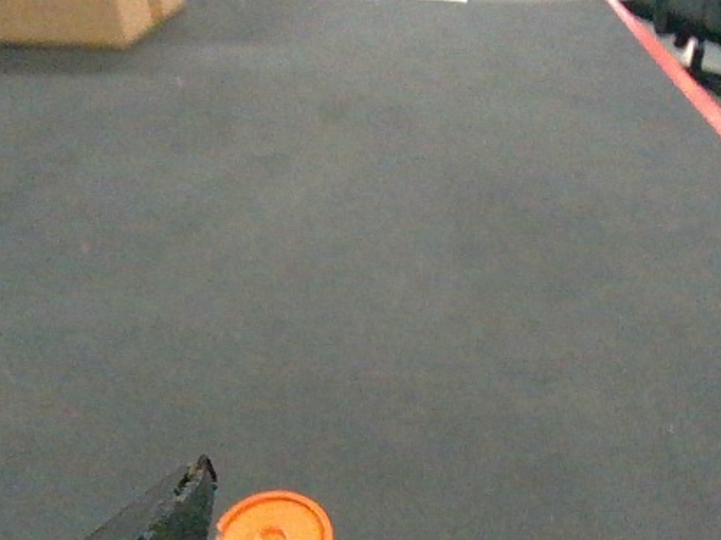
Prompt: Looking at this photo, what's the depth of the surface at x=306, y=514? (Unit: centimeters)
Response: 26.6 cm

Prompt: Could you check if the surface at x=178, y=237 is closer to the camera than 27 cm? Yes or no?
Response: no

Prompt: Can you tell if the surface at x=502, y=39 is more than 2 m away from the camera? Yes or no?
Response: no

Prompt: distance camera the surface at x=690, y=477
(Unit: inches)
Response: 14.7 in

